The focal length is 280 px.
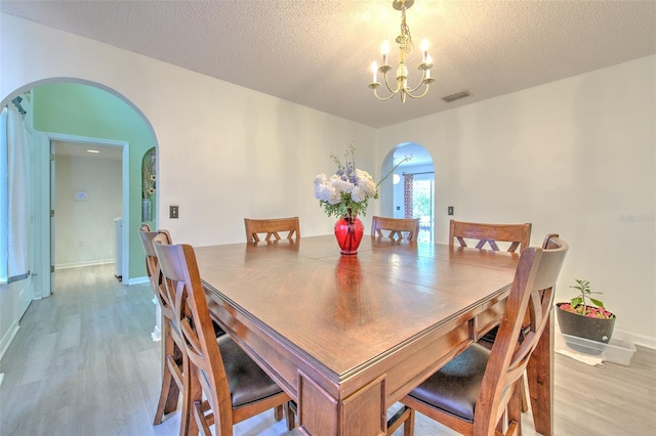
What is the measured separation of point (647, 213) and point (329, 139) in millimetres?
3004

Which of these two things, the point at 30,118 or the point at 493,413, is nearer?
the point at 493,413

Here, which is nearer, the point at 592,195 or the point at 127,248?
the point at 592,195

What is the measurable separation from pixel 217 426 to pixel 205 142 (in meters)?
2.28

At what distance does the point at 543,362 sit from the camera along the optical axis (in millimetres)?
1314

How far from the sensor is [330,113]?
3502 mm

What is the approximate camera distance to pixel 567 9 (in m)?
1.66

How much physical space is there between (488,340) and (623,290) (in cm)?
195

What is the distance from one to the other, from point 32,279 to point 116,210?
2.62 m

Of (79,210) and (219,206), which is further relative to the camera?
(79,210)

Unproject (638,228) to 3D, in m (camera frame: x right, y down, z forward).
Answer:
(2.48, 0.09, 2.25)

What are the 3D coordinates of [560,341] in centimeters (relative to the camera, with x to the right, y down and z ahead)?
(185, 98, 224)

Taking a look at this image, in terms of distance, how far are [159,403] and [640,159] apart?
371cm

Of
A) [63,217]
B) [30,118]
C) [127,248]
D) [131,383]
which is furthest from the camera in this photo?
[63,217]

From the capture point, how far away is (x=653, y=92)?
219cm

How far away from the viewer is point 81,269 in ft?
16.3

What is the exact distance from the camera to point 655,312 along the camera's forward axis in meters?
2.19

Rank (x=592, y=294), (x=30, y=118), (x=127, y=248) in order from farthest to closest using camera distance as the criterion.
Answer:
(x=127, y=248), (x=30, y=118), (x=592, y=294)

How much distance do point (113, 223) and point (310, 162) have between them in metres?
4.56

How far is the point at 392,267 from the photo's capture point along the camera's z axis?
1.26 metres

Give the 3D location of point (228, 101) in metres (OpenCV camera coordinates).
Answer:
(-0.95, -1.10, 2.67)

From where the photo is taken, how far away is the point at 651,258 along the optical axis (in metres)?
2.20

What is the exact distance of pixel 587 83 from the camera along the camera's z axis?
8.02ft
